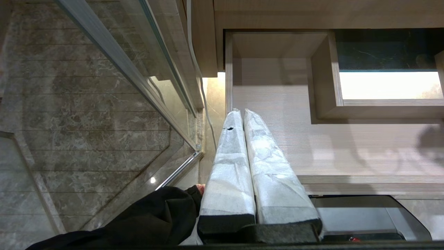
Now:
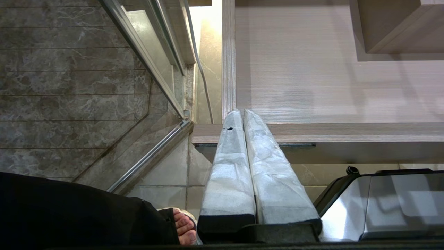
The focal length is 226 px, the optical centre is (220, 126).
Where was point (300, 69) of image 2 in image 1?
[275, 129]
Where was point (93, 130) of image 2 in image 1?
[129, 157]
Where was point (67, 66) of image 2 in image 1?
[107, 107]
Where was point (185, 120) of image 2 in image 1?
[197, 151]
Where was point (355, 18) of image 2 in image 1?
[311, 95]
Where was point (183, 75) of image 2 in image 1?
[195, 117]
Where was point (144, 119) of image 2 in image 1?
[166, 149]
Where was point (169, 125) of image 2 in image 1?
[185, 155]
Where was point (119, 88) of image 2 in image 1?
[147, 125]
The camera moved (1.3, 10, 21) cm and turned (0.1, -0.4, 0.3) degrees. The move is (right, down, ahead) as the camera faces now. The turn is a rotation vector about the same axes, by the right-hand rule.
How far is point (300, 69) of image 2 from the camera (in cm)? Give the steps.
Same point in image 1: (275, 129)
Lens distortion: small
Corrected for the turn = (275, 129) rotated by (-0.1, 0.4, -0.3) degrees = (277, 129)
Disparity in y = 129 - 69 = 60 px
Pixels from centre = 129 - 126 = 3 px
Depth = (focal length * move down - pixels from centre * move ahead) / disparity = (226 * 10 - 3 * 21) / 60 = (2260 - 63) / 60 = 2197 / 60 = 36.6 cm
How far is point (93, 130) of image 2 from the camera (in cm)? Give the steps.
Same point in image 1: (129, 157)
Lens distortion: small
Corrected for the turn = (129, 157) rotated by (-0.1, 0.4, -0.3) degrees = (131, 158)
Disparity in x = 131 - 93 = 38 px
Pixels from centre = 131 - 220 = -89 px
Depth = (focal length * move right - pixels from centre * move ahead) / disparity = (226 * 1.3 - (-89) * 21) / 38 = (293.8 - (-1869)) / 38 = 2162.8 / 38 = 56.9 cm
